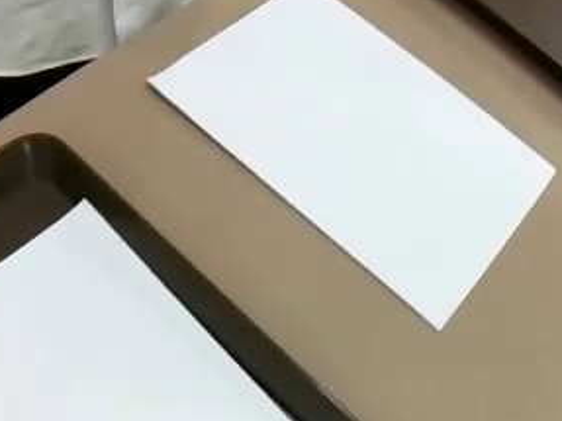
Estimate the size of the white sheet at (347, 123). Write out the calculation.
Physical span ≈ 29.5 cm
Edges: (232, 26), (498, 251)
Apparent span = sqrt((498 - 232)^2 + (251 - 26)^2) = 348 px
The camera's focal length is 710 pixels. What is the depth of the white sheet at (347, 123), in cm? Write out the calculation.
Depth = focal length * physical span / apparent span = 710 * 29.5 / 348 = 60.2 cm
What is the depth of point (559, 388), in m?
0.499
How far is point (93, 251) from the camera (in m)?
0.470
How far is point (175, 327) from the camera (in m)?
0.457
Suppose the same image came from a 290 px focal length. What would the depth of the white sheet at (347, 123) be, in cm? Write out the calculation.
Depth = focal length * physical span / apparent span = 290 * 29.5 / 348 = 24.6 cm
